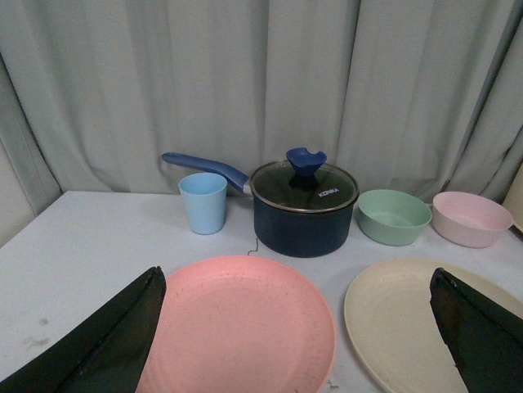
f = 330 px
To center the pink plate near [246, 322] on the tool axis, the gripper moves 1.1 inches left and 10.1 inches down.
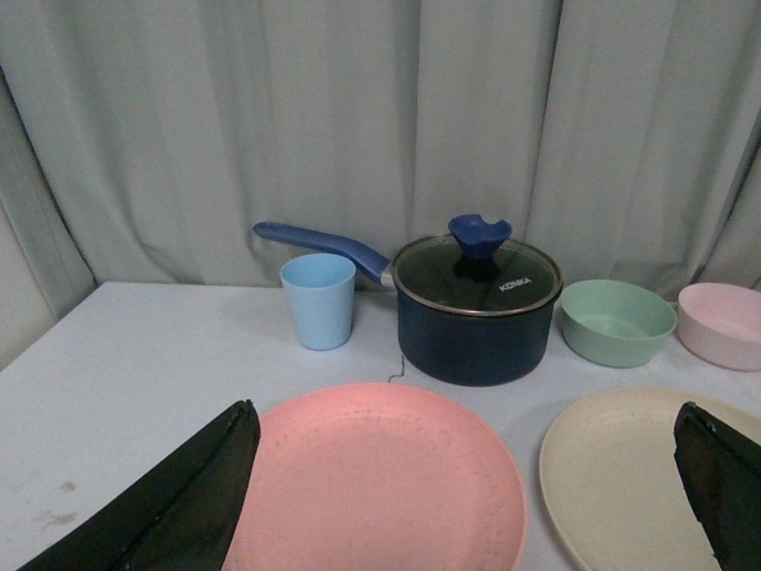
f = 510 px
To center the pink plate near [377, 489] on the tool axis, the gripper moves 1.3 inches left and 10.1 inches down.
